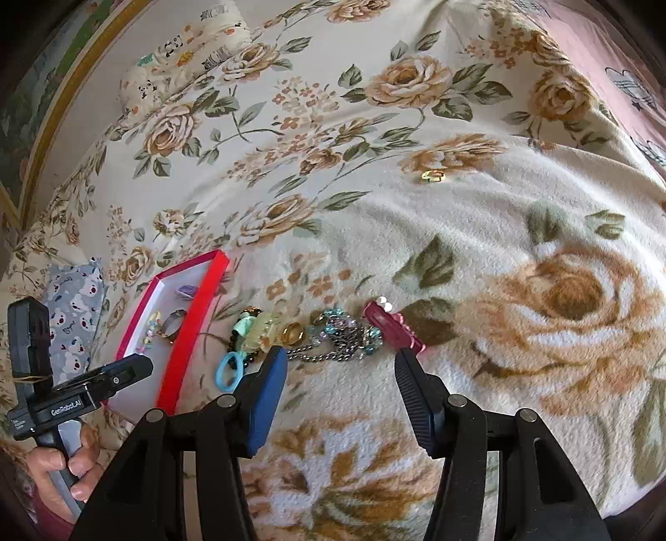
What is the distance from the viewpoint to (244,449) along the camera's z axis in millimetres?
62

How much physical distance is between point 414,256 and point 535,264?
0.108m

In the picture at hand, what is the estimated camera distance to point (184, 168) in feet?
1.681

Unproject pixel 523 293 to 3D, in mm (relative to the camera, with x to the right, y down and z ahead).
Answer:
(133, 6, 150)

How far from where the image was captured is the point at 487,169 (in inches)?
9.86

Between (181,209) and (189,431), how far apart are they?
66.2 centimetres

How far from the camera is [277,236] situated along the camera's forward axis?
1.122ft

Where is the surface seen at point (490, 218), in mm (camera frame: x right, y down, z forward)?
(141, -61, 201)

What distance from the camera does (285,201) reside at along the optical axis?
399mm

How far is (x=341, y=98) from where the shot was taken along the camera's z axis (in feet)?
1.467

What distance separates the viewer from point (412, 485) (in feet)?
0.351

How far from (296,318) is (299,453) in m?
0.127

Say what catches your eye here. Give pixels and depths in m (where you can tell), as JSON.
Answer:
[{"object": "blue patterned pillow", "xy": [75, 300]}, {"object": "small ring", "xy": [433, 177]}, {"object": "pink clip", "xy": [391, 327], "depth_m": 0.179}, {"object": "gold ring", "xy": [294, 333]}, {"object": "chain", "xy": [346, 341]}]

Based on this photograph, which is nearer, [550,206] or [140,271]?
[550,206]

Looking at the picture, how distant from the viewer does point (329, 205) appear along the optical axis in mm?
331

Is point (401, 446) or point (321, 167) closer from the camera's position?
point (401, 446)

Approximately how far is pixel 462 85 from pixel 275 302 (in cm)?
53.4

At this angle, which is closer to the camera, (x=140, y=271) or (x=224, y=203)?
(x=224, y=203)
